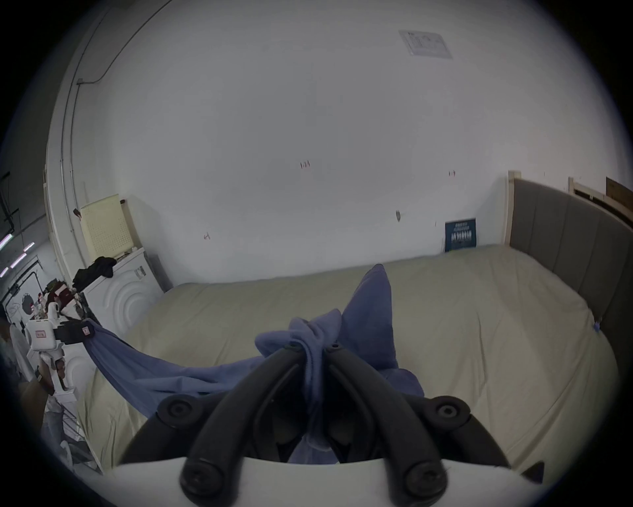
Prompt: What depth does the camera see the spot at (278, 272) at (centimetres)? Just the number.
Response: 93.1

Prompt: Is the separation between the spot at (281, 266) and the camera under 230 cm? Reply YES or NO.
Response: YES

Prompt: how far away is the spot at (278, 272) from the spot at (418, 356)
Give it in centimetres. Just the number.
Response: 74.0

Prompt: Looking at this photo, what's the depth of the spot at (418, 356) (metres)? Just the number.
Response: 0.336

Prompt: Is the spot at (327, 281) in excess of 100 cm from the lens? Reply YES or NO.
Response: NO

